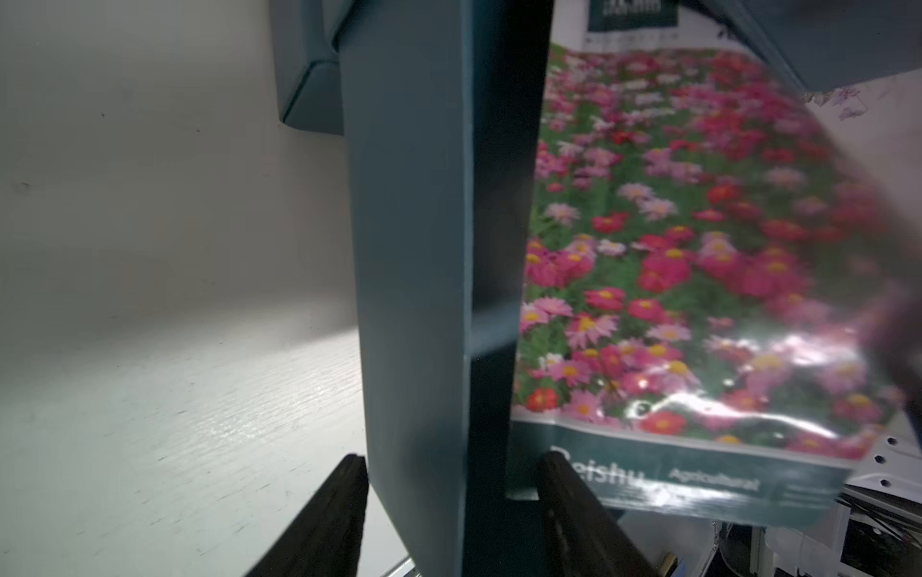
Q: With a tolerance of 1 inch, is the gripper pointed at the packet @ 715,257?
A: Nope.
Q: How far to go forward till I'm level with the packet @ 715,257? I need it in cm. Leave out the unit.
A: 1.7
